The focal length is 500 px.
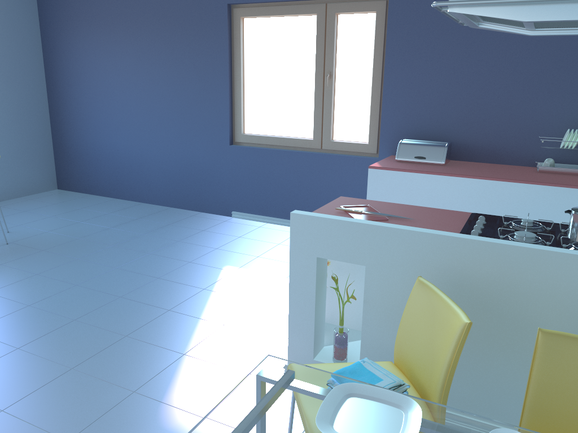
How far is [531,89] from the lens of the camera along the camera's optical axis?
11.6 ft

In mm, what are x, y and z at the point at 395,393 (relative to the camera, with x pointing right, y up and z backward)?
(263, -435, -1231)

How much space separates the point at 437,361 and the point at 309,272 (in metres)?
0.77

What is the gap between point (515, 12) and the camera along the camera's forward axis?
1.61 metres

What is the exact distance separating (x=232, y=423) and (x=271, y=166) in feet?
11.9

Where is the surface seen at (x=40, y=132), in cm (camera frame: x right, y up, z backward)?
(-285, 96, -574)

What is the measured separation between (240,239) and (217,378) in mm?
2068

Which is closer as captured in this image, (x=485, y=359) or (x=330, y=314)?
(x=485, y=359)

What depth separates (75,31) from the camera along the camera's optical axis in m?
5.34

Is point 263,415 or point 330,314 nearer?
point 263,415

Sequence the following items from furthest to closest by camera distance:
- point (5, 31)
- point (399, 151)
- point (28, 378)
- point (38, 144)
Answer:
point (38, 144) → point (5, 31) → point (399, 151) → point (28, 378)

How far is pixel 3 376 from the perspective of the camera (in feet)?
7.58

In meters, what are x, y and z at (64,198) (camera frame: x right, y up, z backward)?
(-2.53, 0.21, -5.63)

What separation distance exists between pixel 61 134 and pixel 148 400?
4.52 m

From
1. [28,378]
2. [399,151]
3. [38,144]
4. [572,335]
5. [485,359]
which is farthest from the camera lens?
[38,144]

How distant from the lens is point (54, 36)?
549 cm

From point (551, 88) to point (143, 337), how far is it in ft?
10.3

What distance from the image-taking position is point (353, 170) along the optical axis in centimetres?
430

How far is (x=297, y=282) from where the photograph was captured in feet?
7.21

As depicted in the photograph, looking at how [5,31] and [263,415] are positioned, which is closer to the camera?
[263,415]

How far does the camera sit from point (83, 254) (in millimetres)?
3889

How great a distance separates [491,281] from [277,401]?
0.99 meters

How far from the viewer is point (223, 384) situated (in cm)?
228
